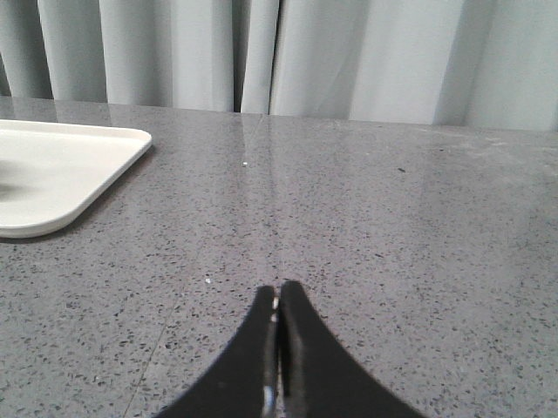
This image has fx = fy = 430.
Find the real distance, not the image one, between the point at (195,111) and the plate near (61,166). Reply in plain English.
Somewhere around 0.239 metres.
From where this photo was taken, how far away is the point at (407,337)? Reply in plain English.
It's about 0.223 metres away.
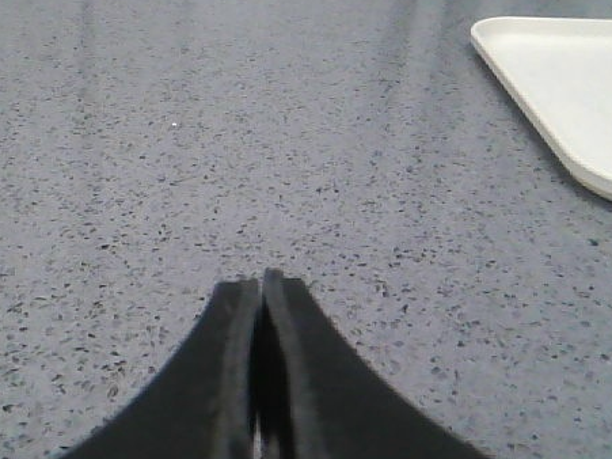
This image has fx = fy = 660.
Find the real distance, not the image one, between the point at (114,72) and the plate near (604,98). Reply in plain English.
Somewhere around 0.263 metres.
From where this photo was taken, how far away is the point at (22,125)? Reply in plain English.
It's about 0.297 metres away.
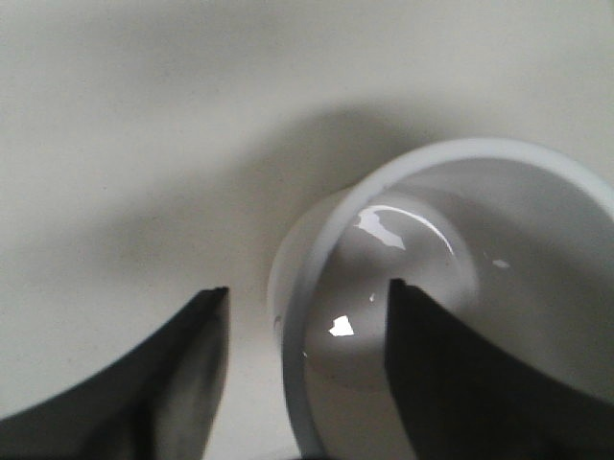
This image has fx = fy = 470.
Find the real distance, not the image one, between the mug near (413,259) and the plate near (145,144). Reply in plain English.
Somewhere around 0.114 metres.
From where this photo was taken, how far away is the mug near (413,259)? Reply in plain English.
It's about 0.192 metres away.
